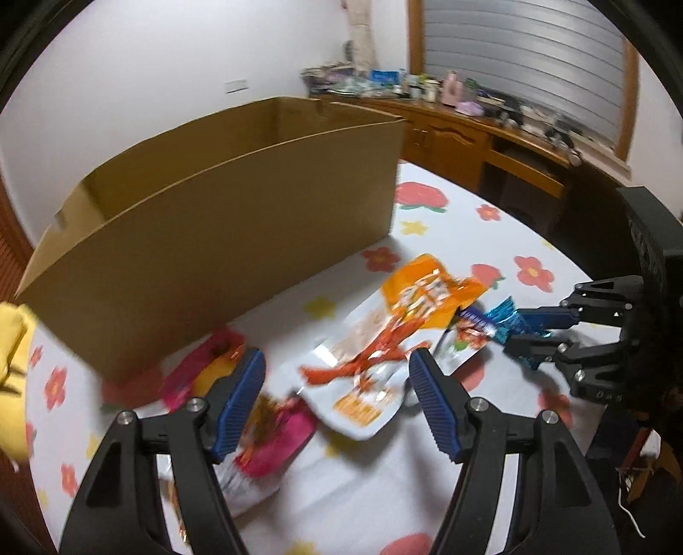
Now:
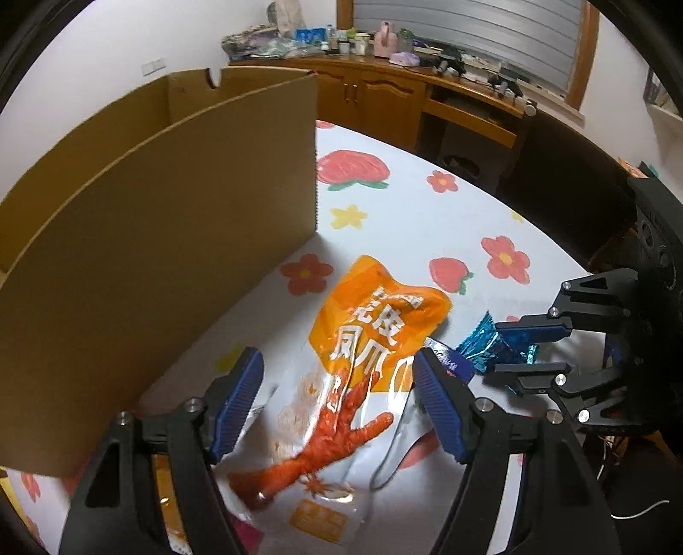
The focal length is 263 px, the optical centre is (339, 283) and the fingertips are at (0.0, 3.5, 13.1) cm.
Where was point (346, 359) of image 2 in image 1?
[403, 305]
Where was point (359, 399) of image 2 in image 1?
[409, 331]
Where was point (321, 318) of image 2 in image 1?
[389, 283]
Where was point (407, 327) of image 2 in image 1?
[451, 297]
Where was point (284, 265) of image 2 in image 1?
[364, 251]
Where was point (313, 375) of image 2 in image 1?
[379, 311]
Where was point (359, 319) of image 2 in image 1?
[417, 284]
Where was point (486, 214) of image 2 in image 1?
[522, 240]
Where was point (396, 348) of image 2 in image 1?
[441, 306]
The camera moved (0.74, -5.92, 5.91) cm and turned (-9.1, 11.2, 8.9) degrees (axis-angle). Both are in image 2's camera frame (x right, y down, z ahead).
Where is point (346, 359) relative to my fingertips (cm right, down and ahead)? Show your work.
Match in image 1: (403, 305)
Lens distortion: small
With the camera's turn undone = (403, 305) rotated by (9.1, -11.2, -8.9) degrees = (350, 257)
Parallax in y = 257 - 359 = -102 px
Pixels from centre = 257 - 283 = -26 px
Depth = (focal length · move down - pixels from centre · move ahead) / parallax = (263 · (-5.92) - (-26) · 5.91) / (-102) = (-1556.96 - (-153.66)) / (-102) = -1403.3 / (-102) = 13.8 cm
Right of the camera = (x - centre x) · depth / focal length = (346 - 339) · 13.8 / 263 = 0.4 cm
Down from the camera = (y - centre y) · depth / focal length = (359 - 283) · 13.8 / 263 = 4.0 cm
From the fingertips = (right, down, depth) - fingertips = (0.4, 4.0, 13.8) - (0.0, 3.5, 13.1) = (0.4, 0.5, 0.7) cm
Between the fingers? maybe
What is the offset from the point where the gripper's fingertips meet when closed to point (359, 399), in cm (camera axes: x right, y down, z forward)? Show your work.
Match in image 1: (409, 331)
Lens distortion: small
With the camera's turn undone = (409, 331) rotated by (9.1, -11.2, -8.9) degrees = (359, 281)
Parallax in y = 281 - 399 = -118 px
Pixels from centre = 281 - 283 = -2 px
Depth = (focal length · move down - pixels from centre · move ahead) / parallax = (263 · (-5.92) - (-2) · 5.91) / (-118) = (-1556.96 - (-11.82)) / (-118) = -1545.14 / (-118) = 13.1 cm
Right of the camera ≈ 1.1 cm
Down from the camera ≈ 6.2 cm
From the fingertips = (right, down, depth) - fingertips = (1.1, 6.2, 13.1) - (0.0, 3.5, 13.1) = (1.1, 2.7, 0.0) cm
Between the fingers? no
